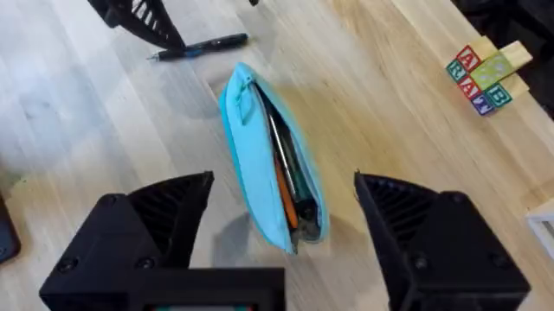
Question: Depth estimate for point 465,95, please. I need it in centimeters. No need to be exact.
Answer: ~47 centimeters

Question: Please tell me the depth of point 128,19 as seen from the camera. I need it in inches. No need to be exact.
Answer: ~11 inches

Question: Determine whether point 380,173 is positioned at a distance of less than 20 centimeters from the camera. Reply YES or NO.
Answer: NO

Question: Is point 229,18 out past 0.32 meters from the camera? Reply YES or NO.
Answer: YES

